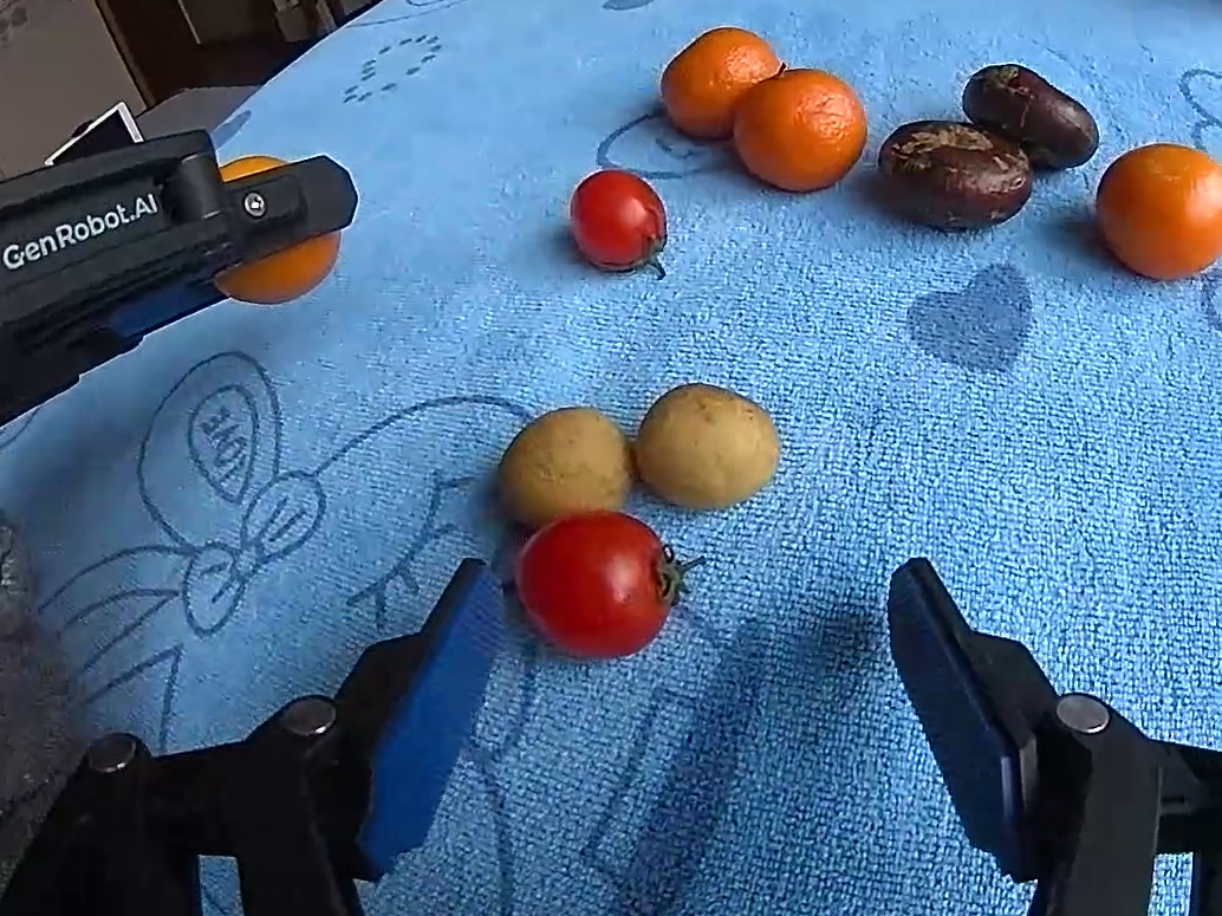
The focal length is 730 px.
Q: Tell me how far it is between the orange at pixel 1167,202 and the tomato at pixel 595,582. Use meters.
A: 0.157m
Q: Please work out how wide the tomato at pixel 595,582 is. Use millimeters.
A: 28mm
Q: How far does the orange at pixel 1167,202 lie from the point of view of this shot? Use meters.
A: 0.147m
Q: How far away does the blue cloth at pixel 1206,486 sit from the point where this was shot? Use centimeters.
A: 12.6cm
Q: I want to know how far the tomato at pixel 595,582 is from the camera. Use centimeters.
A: 11.9cm
